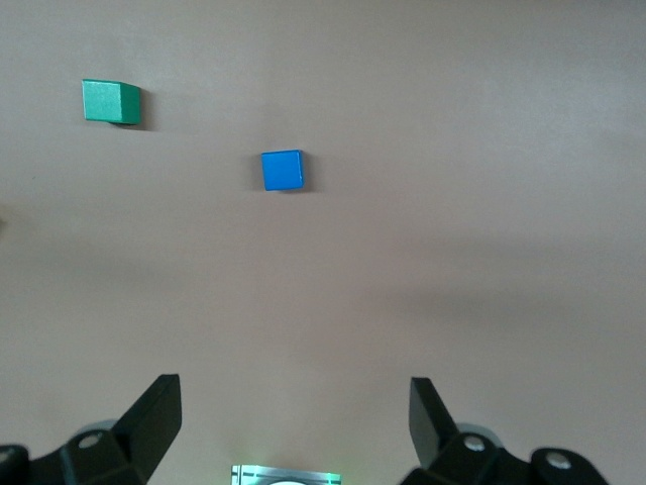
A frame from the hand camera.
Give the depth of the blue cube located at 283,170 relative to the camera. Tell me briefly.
50.5 cm from the camera.
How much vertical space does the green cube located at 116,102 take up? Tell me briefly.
I'd say 5.2 cm.
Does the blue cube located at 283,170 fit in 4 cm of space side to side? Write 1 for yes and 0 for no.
0
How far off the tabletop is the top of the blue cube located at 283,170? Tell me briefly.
Its top is 5.3 cm up.
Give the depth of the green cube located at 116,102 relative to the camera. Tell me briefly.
48.6 cm or so.
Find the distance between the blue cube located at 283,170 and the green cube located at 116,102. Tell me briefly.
Approximately 22.4 cm.
